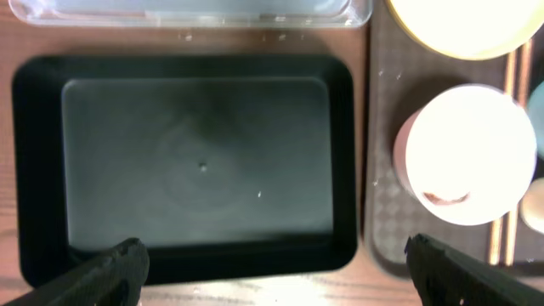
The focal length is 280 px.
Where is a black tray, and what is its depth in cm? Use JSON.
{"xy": [185, 152], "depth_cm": 25.8}
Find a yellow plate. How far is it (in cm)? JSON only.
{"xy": [473, 30], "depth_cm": 28.3}
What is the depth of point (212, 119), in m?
0.260
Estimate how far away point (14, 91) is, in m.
0.205
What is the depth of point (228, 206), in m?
0.263
